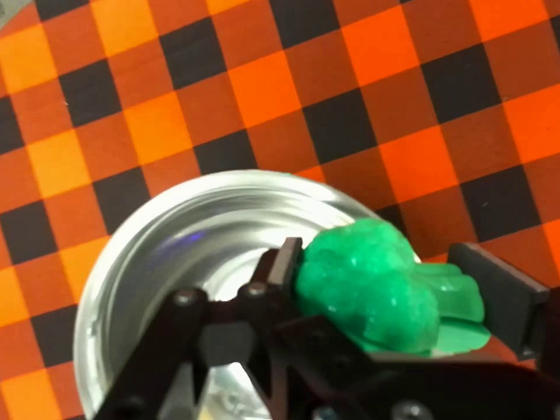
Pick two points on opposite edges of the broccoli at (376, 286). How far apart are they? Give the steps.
Physical size ~ 6.9 cm
Endpoints: (308, 245), (478, 348)
Size in pixels = sqrt((478 - 308)**2 + (348 - 245)**2) = 199 px
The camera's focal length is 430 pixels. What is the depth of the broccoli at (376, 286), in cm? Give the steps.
Distance = focal length * physical size / size in pixels = 430 * 6.9 / 199 = 14.9 cm
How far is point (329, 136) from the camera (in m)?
0.30
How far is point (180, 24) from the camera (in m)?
0.31
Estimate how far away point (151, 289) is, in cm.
27.2
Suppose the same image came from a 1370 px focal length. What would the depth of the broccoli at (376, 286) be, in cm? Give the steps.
Distance = focal length * physical size / size in pixels = 1370 * 6.9 / 199 = 47.5 cm
